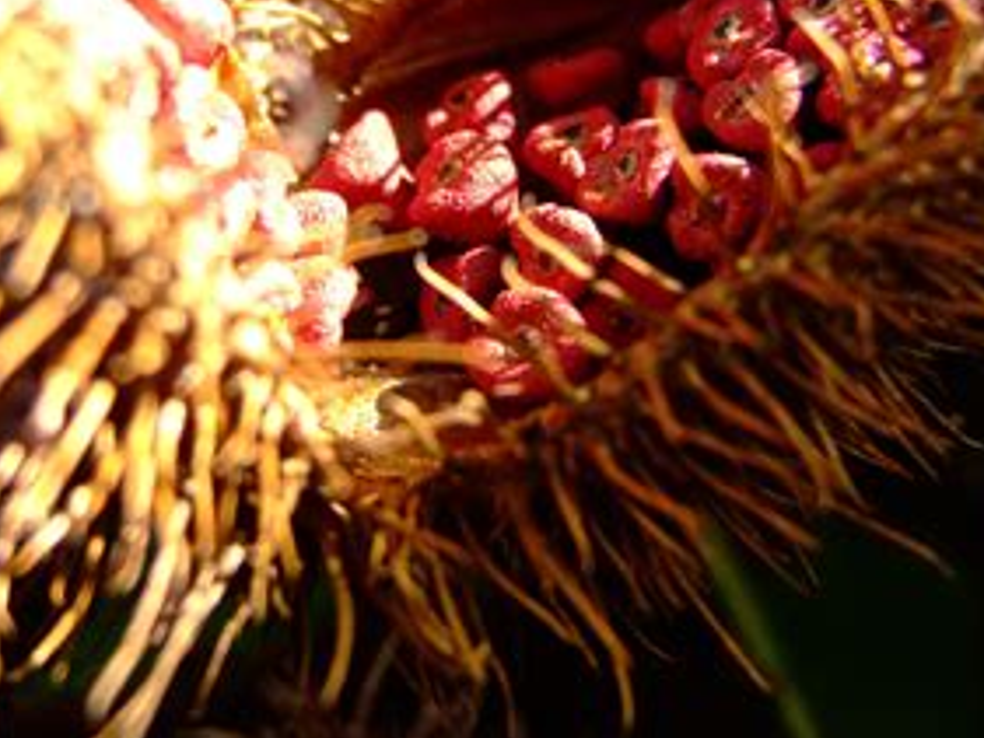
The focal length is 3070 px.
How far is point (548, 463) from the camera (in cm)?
10.1
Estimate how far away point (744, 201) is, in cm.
10.4
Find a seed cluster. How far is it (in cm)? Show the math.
Location: (625, 162)
Edge pixels: (323, 337), (926, 1)
Size in the image = √((926 − 323)² + (337 − 1)²) = 690 px
Physical size ≈ 2.4 cm
Depth = focal length × physical size ÷ size in the image = 3070 × 2.4 ÷ 690 = 10.7 cm
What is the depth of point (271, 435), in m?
0.100
